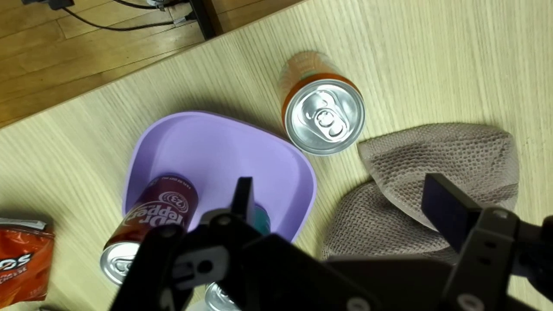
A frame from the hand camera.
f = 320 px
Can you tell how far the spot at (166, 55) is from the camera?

I'd estimate 98.5 cm.

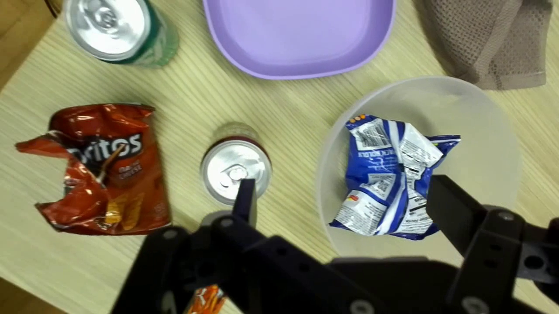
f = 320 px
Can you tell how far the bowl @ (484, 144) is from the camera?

I'd estimate 33.2 cm.

